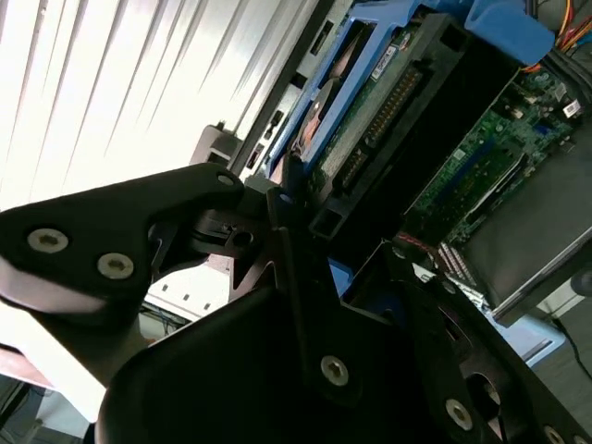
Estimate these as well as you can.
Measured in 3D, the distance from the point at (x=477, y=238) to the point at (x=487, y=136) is 14.7 centimeters.
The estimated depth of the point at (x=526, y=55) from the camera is 9.9 centimeters.
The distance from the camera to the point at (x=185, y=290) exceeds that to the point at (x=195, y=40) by 19.8 centimeters.
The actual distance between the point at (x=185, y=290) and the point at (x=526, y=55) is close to 61.2 centimeters.
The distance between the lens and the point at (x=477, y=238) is 52.3 centimeters.
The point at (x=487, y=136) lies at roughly 46.1 centimeters from the camera.
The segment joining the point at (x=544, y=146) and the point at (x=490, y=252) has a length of 15.2 centimeters.
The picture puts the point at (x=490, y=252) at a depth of 48.4 centimeters.
